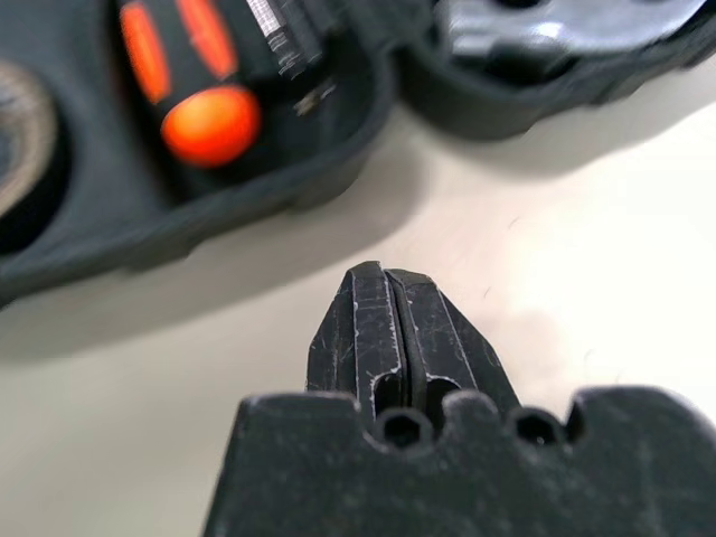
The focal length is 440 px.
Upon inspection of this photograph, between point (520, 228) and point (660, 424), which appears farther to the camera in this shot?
point (520, 228)

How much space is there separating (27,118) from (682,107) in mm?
191

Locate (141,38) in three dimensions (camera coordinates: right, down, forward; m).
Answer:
(-0.057, -0.060, 0.118)

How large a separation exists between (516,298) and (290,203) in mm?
66

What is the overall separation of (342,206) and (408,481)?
9.4 cm

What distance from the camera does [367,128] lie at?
0.385 ft

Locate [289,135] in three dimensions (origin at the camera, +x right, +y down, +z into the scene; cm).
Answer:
(-2.0, -3.9, 13.3)

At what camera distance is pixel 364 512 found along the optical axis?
0.152 feet

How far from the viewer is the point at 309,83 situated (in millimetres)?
132

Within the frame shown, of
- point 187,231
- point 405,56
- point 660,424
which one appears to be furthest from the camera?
point 405,56

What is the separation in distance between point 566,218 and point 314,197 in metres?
0.073

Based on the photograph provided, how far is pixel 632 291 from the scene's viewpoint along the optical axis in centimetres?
12.4

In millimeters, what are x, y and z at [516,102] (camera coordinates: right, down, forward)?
(44, -45, 123)

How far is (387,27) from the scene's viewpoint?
127 millimetres

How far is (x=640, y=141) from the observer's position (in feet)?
0.453

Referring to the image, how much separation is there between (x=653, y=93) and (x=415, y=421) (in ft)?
0.476

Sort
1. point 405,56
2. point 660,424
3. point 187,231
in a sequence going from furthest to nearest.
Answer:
point 405,56, point 187,231, point 660,424

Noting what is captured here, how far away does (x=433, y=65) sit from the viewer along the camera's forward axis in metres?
0.122

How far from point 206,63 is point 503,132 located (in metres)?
0.087

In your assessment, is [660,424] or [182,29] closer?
[660,424]

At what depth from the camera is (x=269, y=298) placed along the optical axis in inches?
4.86

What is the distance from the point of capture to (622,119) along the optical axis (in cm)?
14.1

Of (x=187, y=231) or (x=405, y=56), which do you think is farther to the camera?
(x=405, y=56)
